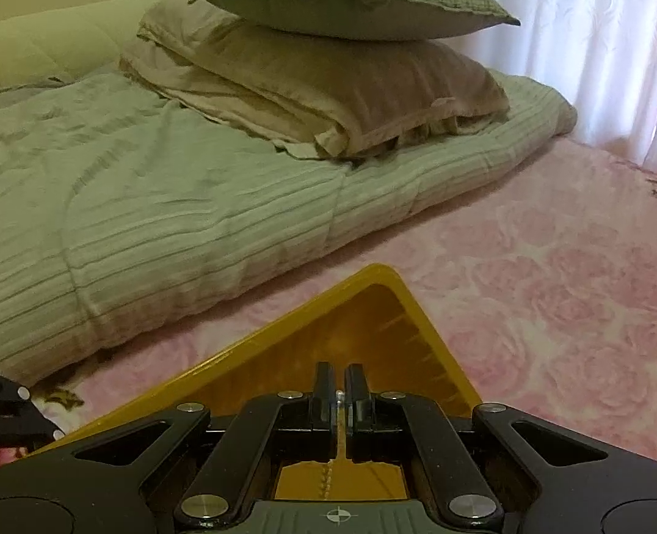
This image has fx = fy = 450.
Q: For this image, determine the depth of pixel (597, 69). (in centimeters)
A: about 144.7cm
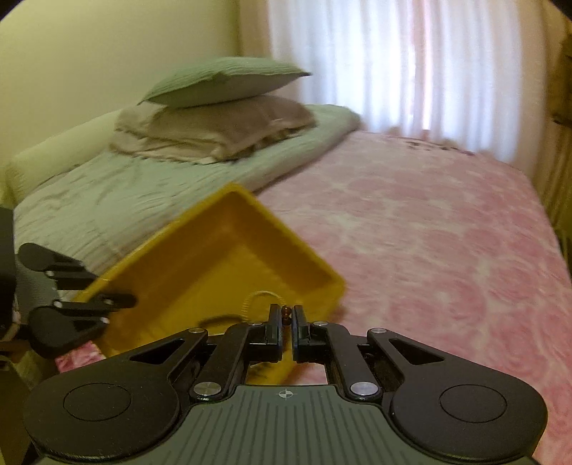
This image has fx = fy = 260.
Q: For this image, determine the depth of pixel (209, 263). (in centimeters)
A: about 35.7cm
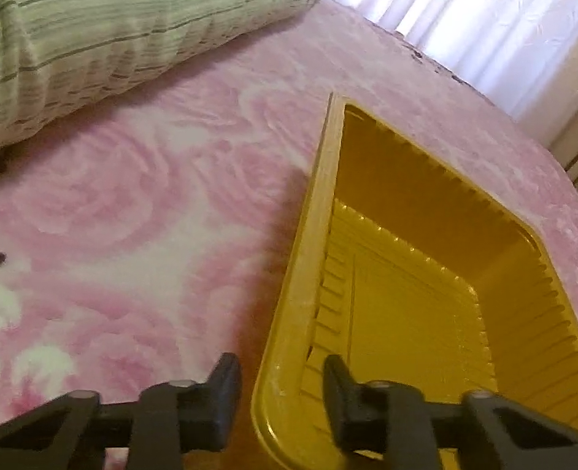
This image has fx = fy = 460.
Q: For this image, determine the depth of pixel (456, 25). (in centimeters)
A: about 166.6cm
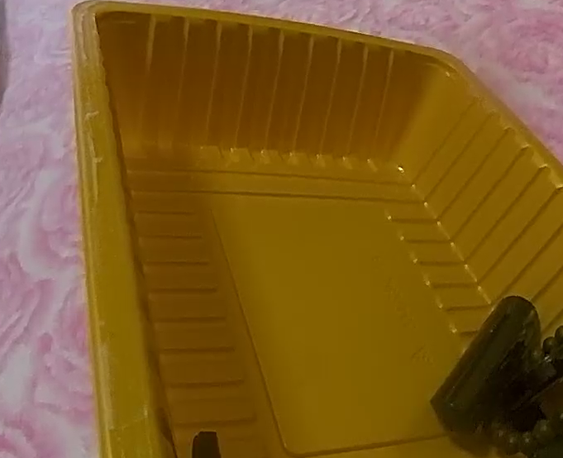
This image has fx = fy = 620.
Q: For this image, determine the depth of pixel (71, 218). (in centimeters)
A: about 43.1cm
